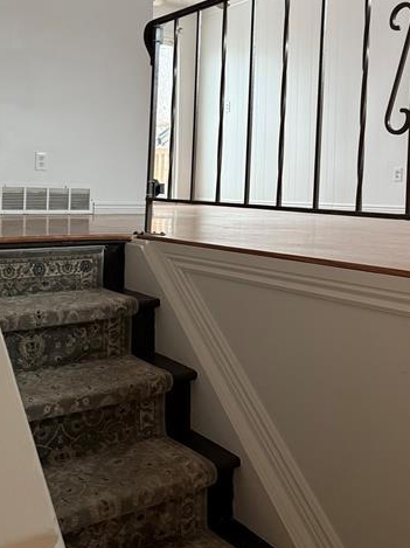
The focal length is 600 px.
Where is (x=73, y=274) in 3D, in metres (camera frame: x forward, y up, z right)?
(2.15, 0.00, -0.46)

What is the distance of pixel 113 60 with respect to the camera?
440 centimetres

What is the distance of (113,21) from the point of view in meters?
4.36

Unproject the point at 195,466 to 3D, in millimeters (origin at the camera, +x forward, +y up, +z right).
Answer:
(1722, -519, -22)

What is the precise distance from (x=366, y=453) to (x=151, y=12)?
403cm

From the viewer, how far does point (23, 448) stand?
1.48ft

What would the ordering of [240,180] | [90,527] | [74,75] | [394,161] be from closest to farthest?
1. [90,527]
2. [74,75]
3. [394,161]
4. [240,180]

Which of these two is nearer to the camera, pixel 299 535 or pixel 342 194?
pixel 299 535

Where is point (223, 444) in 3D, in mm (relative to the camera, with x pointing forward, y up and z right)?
(1827, -491, 58)

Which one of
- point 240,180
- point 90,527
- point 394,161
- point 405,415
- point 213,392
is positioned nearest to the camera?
point 405,415

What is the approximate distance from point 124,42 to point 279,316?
345 cm

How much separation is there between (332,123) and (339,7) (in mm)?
1120

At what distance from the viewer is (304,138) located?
6121 mm

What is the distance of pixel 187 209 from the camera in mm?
5342

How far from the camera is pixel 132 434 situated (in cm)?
187

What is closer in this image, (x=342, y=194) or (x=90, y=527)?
(x=90, y=527)

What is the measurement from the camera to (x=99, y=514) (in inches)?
60.0

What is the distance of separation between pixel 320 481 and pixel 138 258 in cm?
99

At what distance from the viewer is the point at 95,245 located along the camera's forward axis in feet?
7.23

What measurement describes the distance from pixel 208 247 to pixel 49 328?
532 mm

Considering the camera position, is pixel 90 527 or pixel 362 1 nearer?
pixel 90 527

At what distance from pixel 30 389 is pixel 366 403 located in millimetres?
895

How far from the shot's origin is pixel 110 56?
14.4ft
